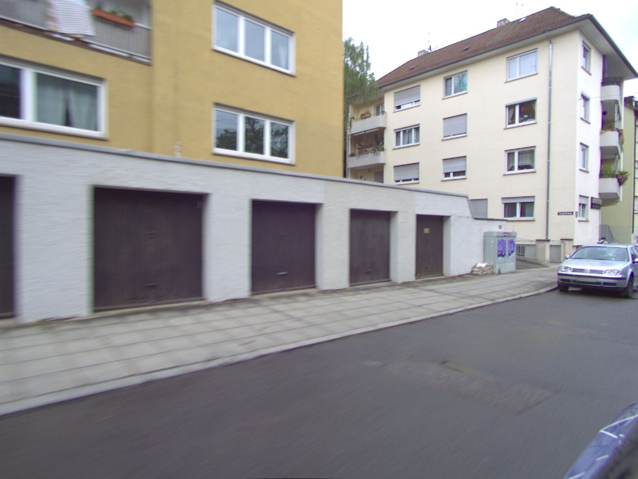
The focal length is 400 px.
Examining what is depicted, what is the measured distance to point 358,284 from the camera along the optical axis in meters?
11.1

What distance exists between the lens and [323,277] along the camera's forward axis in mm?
9887

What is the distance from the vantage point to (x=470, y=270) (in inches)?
590

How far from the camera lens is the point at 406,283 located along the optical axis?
12.0m

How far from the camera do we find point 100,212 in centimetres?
650

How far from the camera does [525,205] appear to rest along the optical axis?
3106 centimetres

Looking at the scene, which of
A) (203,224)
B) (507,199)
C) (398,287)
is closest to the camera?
(203,224)

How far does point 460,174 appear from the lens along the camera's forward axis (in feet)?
98.2

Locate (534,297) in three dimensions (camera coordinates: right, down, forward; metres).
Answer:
(5.60, 1.46, 10.71)

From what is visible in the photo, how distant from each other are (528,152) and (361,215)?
19.6m

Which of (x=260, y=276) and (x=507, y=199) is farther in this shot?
(x=507, y=199)

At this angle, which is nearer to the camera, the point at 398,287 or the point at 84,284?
the point at 84,284

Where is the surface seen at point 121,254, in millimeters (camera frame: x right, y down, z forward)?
(-3493, 252, 6797)

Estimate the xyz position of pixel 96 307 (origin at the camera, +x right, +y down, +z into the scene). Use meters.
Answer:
(-3.74, 1.11, 6.46)

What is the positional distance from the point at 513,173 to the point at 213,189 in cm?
2375

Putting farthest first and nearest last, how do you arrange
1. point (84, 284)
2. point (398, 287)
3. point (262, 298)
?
point (398, 287), point (262, 298), point (84, 284)

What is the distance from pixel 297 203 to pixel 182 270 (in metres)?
3.26

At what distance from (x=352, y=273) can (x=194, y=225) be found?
4.79 m

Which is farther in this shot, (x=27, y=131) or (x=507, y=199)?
(x=507, y=199)

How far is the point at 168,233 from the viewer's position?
24.2 feet

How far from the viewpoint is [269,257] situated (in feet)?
29.6

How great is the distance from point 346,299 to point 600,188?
25388 millimetres

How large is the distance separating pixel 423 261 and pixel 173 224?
28.4 feet
